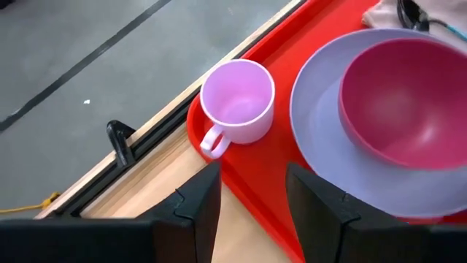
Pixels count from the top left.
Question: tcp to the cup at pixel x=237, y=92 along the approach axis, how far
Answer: Roughly 9.4 inches ahead of the tips.

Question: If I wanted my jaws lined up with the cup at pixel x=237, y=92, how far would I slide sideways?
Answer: That's 0.3 inches left.

